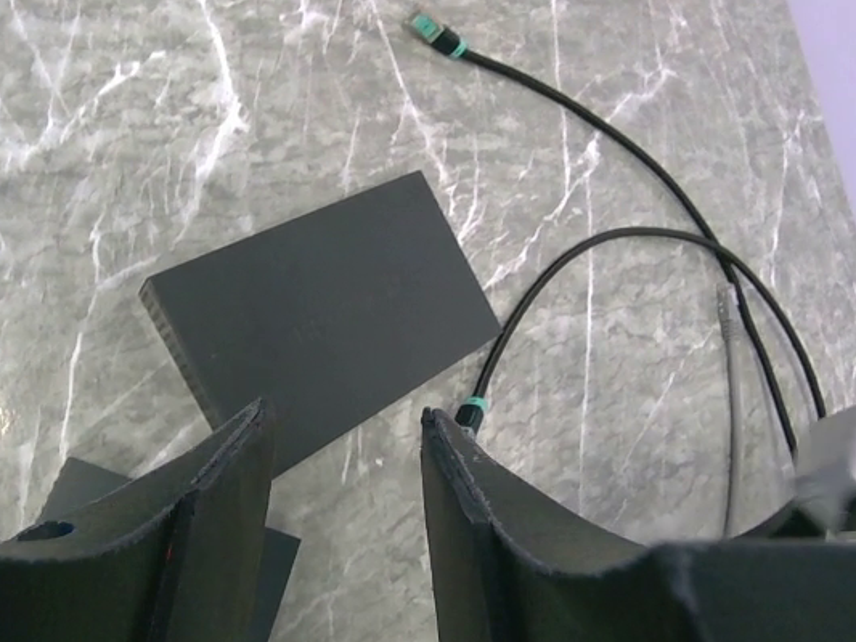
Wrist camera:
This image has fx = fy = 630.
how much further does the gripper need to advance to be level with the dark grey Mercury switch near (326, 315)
11.6 cm

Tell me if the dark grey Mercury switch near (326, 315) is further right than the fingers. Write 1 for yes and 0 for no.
0

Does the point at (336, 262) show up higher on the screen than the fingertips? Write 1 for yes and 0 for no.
1

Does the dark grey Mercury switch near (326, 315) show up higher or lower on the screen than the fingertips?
higher

